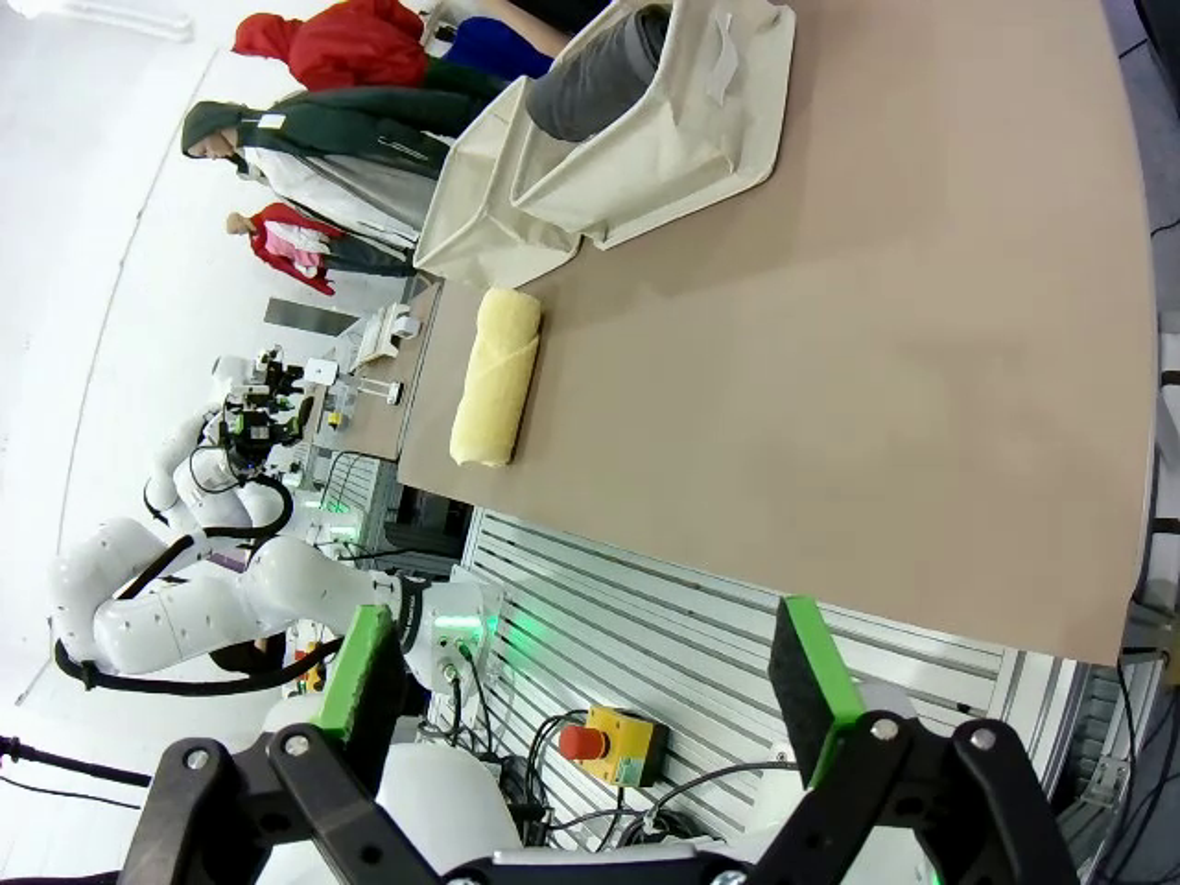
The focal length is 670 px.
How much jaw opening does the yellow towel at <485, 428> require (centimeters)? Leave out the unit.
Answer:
7.6
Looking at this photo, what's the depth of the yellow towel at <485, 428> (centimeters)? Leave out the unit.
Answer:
77.5
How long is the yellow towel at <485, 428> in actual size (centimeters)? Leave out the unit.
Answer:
21.0
